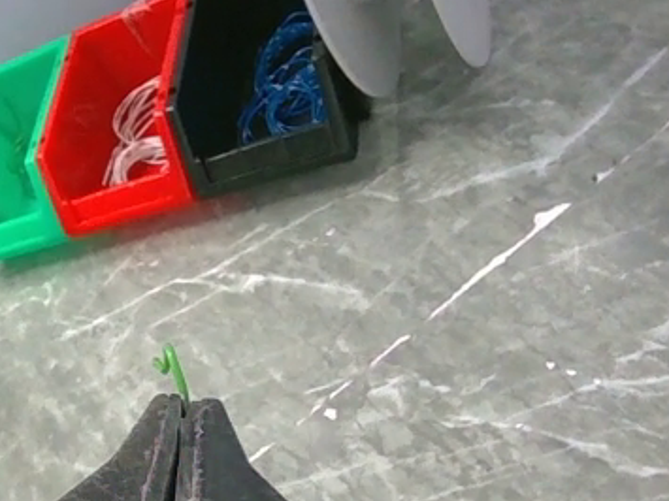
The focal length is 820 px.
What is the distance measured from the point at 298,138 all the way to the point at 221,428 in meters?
0.428

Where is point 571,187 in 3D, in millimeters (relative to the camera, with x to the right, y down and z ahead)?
(130, -34, 484)

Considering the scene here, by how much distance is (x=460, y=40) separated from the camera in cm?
48.8

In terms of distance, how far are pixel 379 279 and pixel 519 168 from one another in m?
0.104

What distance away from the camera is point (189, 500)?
9.2 cm

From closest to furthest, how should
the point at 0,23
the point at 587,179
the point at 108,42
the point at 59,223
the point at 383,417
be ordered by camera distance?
the point at 383,417 < the point at 587,179 < the point at 59,223 < the point at 108,42 < the point at 0,23

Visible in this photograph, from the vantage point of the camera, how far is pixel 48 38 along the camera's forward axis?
0.806 m

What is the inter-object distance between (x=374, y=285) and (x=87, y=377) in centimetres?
22.1

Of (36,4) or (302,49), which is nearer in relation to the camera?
(302,49)

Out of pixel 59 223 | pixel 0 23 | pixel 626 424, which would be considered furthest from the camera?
pixel 0 23

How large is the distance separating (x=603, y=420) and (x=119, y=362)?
12.64 inches

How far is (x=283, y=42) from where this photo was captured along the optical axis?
0.652 m

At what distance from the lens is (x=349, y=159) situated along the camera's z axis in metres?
0.547

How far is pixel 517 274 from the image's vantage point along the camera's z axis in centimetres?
46.9

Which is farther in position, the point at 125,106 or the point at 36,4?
the point at 36,4

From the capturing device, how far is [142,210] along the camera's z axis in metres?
0.594

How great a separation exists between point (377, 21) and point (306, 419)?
26.5 cm

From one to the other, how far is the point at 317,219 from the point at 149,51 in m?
0.236

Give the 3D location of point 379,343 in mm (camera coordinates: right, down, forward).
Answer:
(25, 55, 480)

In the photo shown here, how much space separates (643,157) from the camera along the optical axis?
476 millimetres

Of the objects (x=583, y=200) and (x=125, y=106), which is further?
(x=125, y=106)

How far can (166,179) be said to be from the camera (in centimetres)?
57.4

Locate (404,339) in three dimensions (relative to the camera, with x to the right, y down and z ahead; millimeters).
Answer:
(38, 51, 474)
